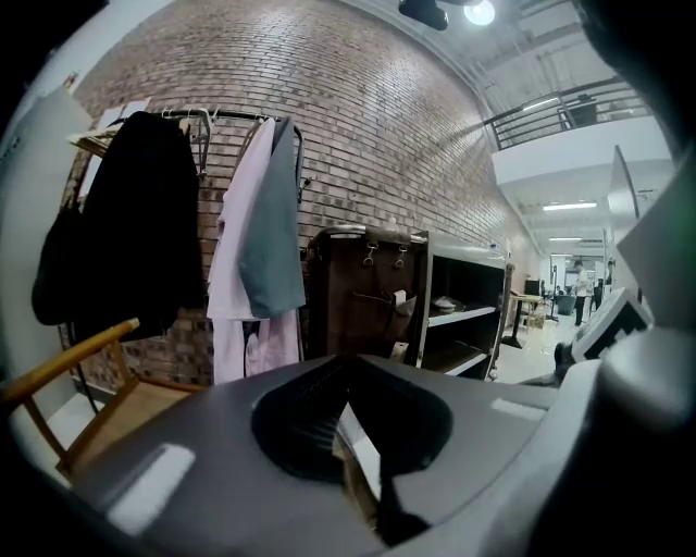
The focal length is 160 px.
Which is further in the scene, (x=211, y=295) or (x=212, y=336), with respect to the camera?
(x=212, y=336)

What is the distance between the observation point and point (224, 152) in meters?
0.557

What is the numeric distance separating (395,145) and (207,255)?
1.344m

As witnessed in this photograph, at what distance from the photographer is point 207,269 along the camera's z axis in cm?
57.5

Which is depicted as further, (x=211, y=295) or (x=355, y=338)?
(x=355, y=338)

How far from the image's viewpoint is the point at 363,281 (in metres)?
0.456

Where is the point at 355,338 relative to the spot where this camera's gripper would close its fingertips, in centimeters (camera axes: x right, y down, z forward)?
(1.2, 12.9, 34.7)

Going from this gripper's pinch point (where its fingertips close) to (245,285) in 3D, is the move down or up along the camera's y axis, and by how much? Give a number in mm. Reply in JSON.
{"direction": "up", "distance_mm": 35}

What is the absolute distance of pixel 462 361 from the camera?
751 mm

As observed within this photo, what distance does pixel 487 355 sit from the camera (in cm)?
82.1

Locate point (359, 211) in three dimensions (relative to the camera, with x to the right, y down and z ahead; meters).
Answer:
(0.064, -0.366, 0.894)

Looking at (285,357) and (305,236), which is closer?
(285,357)

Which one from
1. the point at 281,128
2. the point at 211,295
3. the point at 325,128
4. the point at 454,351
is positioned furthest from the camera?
the point at 454,351

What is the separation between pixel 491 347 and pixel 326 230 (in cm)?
120.6

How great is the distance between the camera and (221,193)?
0.577m

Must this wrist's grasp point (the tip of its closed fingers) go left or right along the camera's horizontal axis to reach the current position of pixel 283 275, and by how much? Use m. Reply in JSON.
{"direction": "left", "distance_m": 0.138}

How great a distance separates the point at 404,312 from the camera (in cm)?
44.3

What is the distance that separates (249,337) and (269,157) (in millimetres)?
468

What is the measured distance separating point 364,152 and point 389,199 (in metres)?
0.339

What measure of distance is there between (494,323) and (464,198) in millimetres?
1294

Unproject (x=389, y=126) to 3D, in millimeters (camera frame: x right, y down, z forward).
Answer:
(312, -1120, 959)

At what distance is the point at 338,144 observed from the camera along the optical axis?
80.9 cm

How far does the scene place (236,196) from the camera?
0.279 metres

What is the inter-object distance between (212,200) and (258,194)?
523 mm

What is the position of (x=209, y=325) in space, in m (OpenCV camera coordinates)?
(-0.613, 0.221, 0.582)

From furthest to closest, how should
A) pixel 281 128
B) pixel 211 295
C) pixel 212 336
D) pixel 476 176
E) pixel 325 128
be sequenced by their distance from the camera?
1. pixel 476 176
2. pixel 325 128
3. pixel 212 336
4. pixel 281 128
5. pixel 211 295

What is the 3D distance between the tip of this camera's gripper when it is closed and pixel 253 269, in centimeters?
25.8
